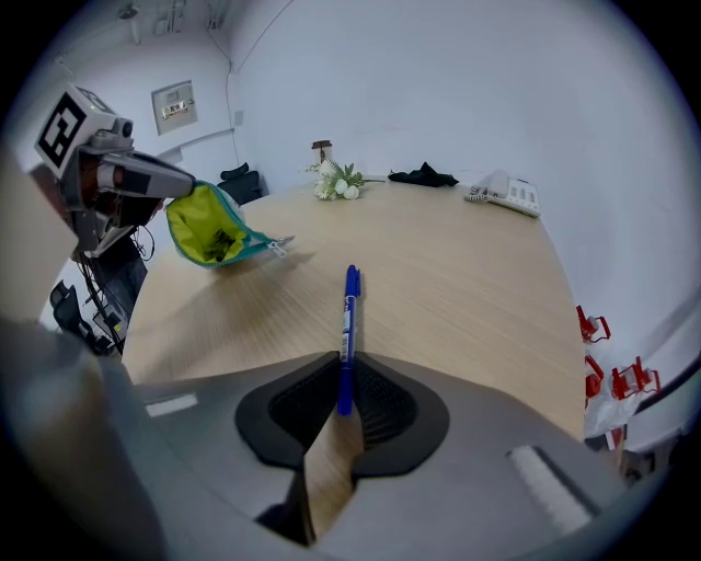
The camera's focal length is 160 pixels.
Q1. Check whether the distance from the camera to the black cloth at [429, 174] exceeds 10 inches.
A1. Yes

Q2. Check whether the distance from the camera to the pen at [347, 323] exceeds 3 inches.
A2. Yes

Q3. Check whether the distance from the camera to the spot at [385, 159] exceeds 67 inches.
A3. No

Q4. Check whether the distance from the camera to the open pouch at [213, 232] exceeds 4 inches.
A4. Yes

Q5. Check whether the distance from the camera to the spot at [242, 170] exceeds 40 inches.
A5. Yes

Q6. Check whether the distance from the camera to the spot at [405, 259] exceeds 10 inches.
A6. No

